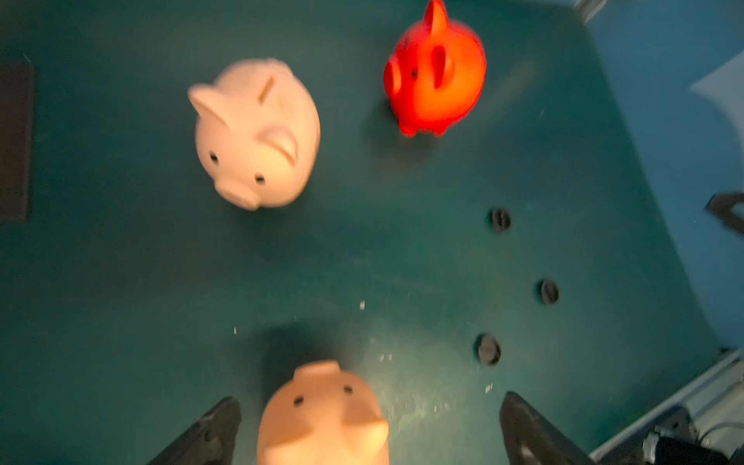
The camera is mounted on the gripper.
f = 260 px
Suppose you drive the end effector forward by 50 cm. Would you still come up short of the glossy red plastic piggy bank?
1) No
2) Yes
1)

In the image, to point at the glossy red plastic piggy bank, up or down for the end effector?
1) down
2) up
2)

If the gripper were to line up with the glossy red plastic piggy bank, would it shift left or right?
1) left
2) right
2)

